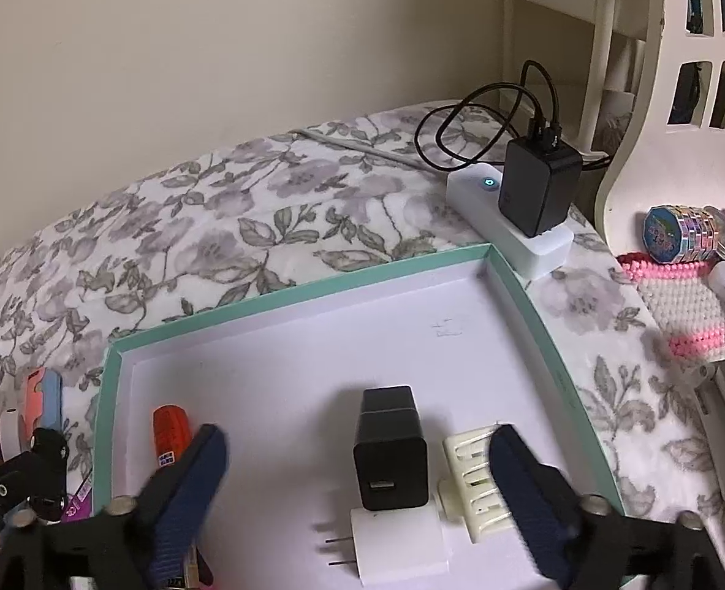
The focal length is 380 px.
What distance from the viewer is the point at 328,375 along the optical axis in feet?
0.765

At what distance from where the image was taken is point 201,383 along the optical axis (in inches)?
9.38

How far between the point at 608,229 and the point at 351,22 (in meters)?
0.390

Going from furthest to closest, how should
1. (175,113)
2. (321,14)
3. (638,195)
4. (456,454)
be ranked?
1. (175,113)
2. (321,14)
3. (638,195)
4. (456,454)

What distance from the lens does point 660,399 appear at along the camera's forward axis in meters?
0.191

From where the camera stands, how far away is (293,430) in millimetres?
212

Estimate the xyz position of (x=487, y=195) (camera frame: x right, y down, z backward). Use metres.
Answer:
(0.101, -0.082, -0.287)

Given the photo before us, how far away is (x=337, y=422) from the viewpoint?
21.3 centimetres

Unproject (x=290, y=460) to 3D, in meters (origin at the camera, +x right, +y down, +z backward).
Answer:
(-0.042, 0.095, -0.200)

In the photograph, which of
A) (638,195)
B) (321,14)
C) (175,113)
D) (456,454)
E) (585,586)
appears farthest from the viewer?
(175,113)

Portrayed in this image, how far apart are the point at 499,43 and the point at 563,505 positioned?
58.7 centimetres

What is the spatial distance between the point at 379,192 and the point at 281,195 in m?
0.098

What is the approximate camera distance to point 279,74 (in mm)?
425

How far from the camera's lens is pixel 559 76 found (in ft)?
1.558

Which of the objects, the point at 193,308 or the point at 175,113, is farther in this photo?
the point at 175,113

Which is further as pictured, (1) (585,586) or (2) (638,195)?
(2) (638,195)

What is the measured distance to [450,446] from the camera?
152mm

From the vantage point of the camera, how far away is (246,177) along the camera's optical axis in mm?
394

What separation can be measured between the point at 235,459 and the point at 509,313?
0.201 meters

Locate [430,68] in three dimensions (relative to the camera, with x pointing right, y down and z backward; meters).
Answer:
(0.097, -0.324, -0.460)

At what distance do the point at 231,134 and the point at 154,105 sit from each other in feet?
0.394

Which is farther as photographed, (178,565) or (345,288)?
(345,288)

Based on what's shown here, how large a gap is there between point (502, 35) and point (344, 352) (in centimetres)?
51.0
